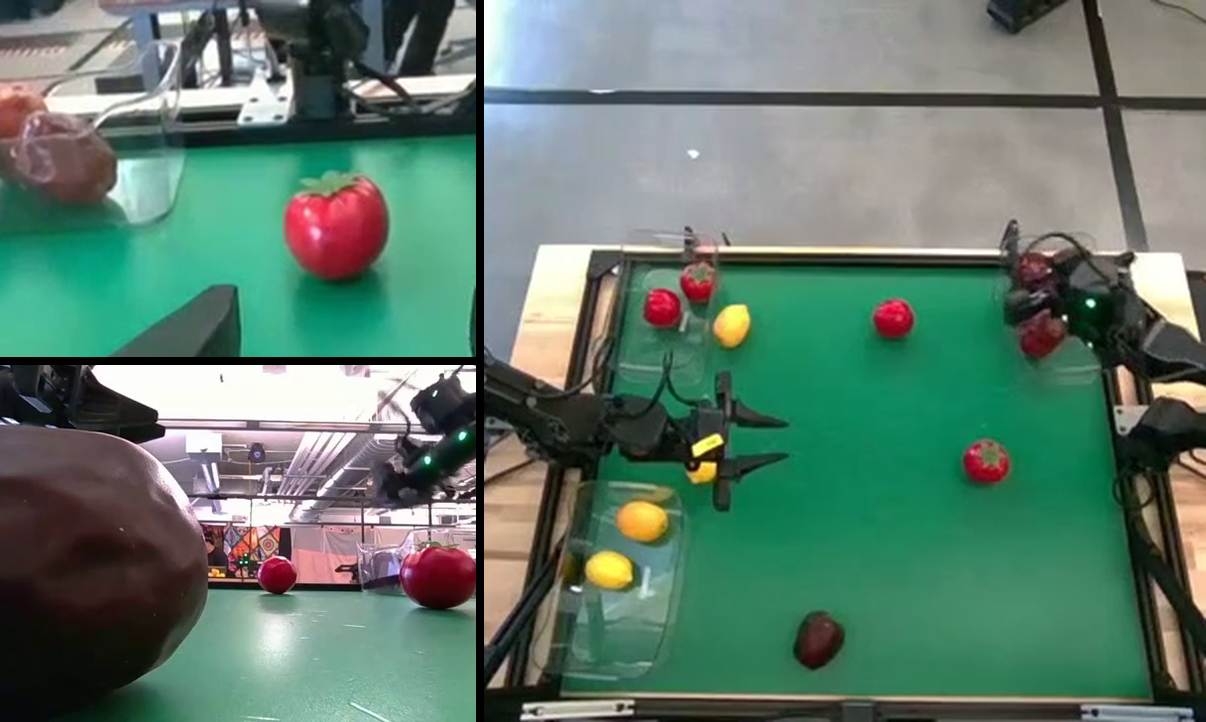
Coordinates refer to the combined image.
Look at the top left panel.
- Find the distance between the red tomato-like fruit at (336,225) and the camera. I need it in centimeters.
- About 41.4 centimeters.
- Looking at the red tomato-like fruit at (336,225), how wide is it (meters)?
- About 0.065 meters.
